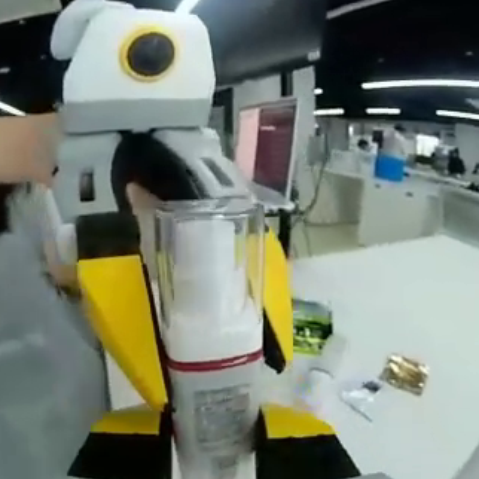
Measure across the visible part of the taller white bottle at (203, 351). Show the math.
True size ≈ 2.6 cm
Edges: (166, 353), (261, 350)
Size in the image = √((261 - 166)² + (353 - 350)²) = 95 px
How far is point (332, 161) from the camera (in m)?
3.353
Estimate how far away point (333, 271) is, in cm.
67.3
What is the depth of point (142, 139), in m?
0.151
